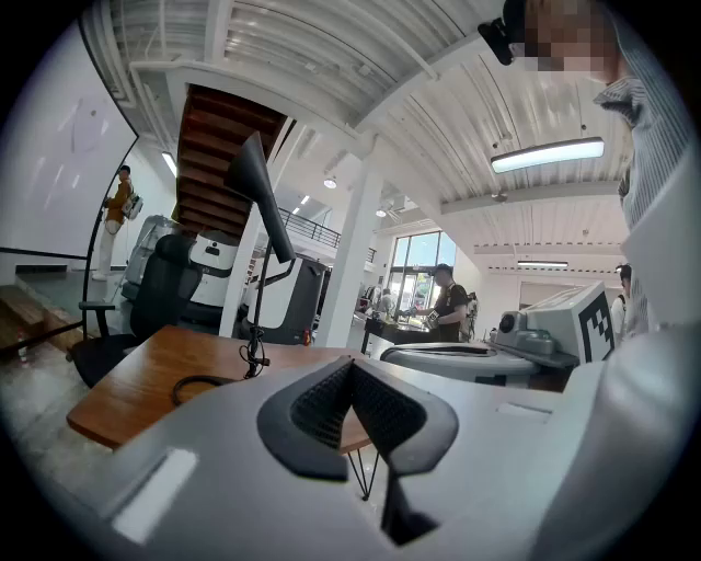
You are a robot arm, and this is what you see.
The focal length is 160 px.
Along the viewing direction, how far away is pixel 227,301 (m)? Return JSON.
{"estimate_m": 1.11}
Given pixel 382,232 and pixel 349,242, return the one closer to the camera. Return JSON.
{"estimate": "pixel 349,242"}
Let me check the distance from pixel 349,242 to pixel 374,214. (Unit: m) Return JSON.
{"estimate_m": 0.43}
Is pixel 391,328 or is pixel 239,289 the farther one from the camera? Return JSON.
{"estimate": "pixel 391,328"}
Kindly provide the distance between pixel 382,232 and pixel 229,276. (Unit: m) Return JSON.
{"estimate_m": 6.62}
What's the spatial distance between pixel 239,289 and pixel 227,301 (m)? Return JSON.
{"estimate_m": 0.13}
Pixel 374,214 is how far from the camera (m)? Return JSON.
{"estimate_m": 1.59}
